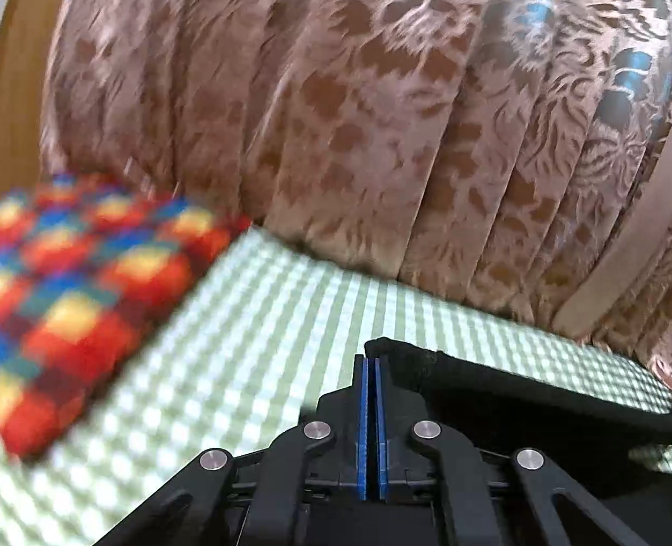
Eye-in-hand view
Depth-wise, point (599, 292) or the checked bedsheet at pixel (264, 333): which comes first?
=> the checked bedsheet at pixel (264, 333)
Depth-wise, point (94, 220) or point (539, 86): which comes first?
=> point (539, 86)
Depth-wise, point (382, 395) or point (282, 478): which comes first?
=> point (282, 478)
What distance is point (194, 227) from the camera at?
=> 39.5 cm
i need the depth for point (571, 184)
=> 35.2 cm
Between the checked bedsheet at pixel (264, 333) and point (571, 184), how far is it?
=> 44.0 cm
